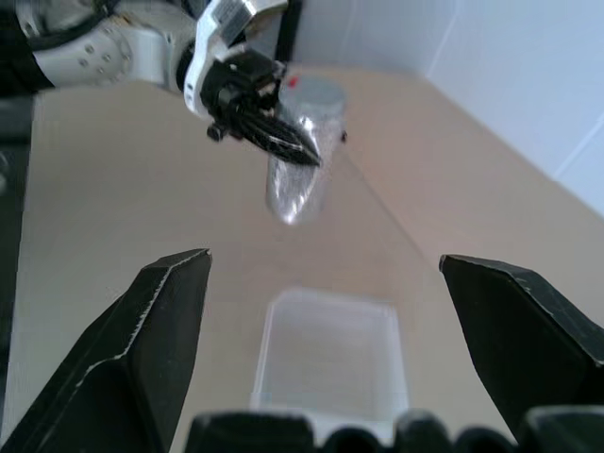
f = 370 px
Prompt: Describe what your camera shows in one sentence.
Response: Another robot arm holds a clear, shiny container above a beige tabletop, with a translucent rectangular tray in front of my open black gripper fingers.

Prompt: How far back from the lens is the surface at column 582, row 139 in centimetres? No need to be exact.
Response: 61 cm

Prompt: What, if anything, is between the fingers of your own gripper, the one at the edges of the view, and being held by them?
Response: Nothing; the fingers are open.

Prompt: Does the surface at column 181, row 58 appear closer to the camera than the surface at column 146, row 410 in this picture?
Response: no

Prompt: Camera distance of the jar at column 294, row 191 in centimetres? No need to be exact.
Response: 31 cm

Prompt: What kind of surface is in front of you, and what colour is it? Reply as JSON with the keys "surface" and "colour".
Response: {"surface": "tabletop", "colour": "beige"}

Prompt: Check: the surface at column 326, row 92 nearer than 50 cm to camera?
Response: yes

